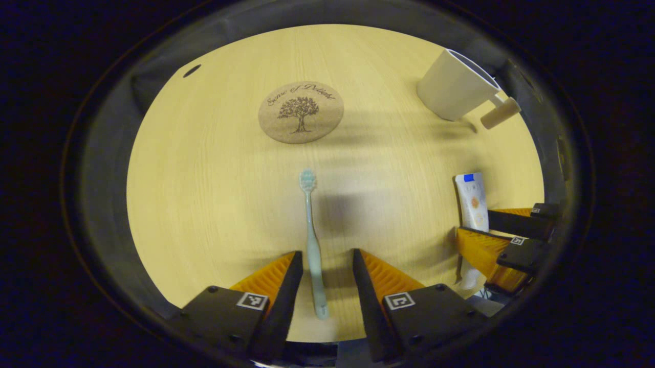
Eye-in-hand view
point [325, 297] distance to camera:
12.6 cm
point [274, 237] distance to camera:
14.2 cm
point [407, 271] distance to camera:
14.2 cm
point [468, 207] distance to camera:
14.1 cm
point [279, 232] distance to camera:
14.3 cm
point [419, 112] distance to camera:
17.1 cm
